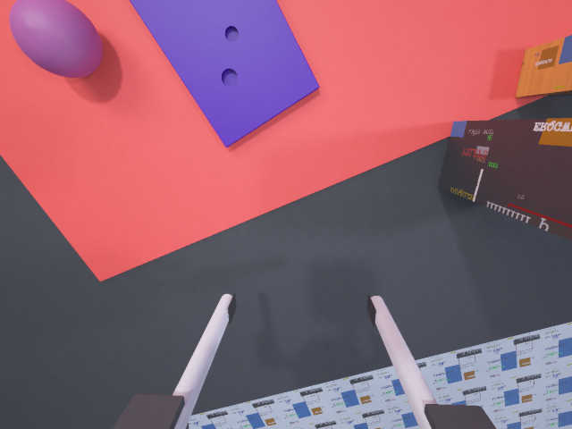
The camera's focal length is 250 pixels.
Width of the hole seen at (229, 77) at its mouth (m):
0.011 m
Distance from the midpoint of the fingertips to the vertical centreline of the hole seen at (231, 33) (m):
0.164 m
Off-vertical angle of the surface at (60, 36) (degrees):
52 degrees
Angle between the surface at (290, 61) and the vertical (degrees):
90 degrees
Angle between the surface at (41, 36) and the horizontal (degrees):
20 degrees
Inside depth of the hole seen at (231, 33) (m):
0.004 m
